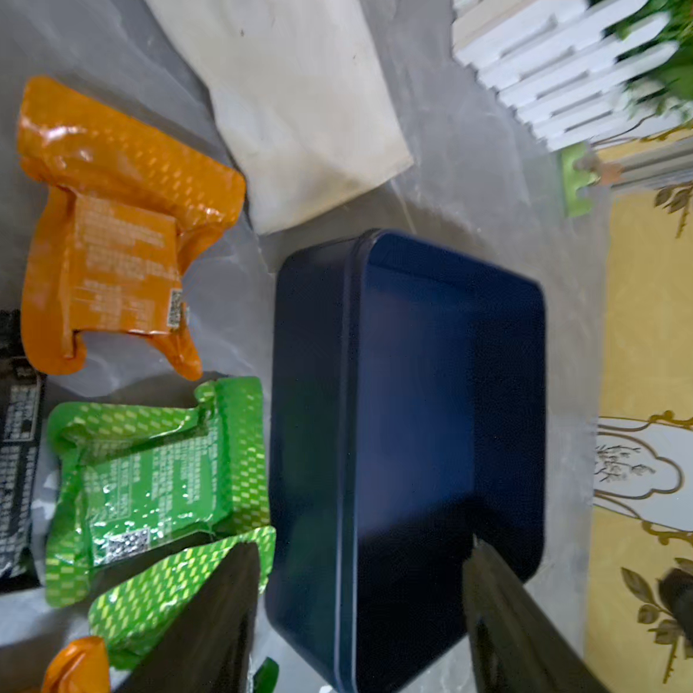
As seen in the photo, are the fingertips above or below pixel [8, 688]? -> above
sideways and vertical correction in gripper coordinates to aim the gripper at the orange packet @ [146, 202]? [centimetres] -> left by 8cm, up by 7cm
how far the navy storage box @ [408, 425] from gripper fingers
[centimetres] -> 17cm
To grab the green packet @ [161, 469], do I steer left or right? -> left
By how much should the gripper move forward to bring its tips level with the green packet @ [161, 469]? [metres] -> 0.05m
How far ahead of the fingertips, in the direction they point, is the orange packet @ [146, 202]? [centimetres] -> 9cm
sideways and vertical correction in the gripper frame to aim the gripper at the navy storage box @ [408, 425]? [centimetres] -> right by 4cm, down by 7cm
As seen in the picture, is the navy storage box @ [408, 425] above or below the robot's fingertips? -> above
